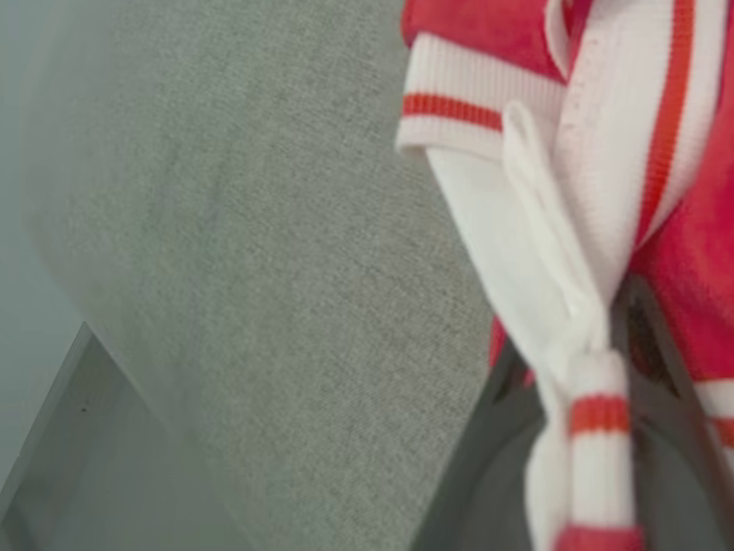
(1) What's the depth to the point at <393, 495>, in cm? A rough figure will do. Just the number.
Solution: 18
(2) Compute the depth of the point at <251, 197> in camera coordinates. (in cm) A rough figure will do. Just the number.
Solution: 25
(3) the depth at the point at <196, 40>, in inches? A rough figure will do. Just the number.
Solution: 12
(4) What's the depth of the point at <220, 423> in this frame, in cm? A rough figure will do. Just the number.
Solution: 24
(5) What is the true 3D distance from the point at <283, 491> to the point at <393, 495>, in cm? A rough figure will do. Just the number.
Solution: 5
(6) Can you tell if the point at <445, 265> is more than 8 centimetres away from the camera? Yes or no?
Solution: yes
